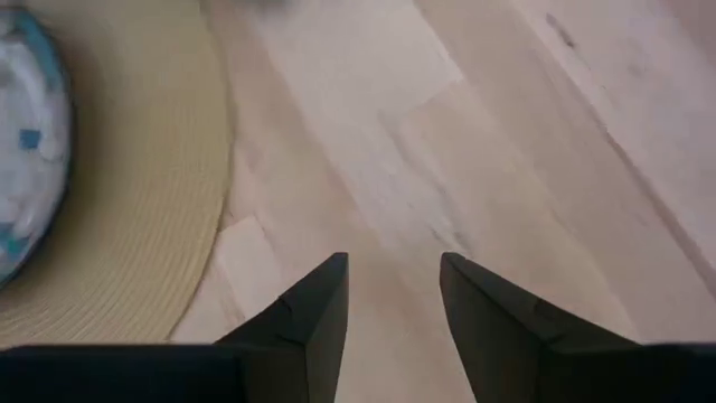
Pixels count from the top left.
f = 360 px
Operator: Measured only along the gripper's pointing direction, how far away from the fingertips is the fabric near column 103, row 287? No need to be exact. Tell me briefly.
Robot: Estimated 93 mm.
Operator: Side offset from my fingertips to the fabric near column 103, row 287? No need to be exact. Tell me briefly.
Robot: Should be 169 mm to the left.
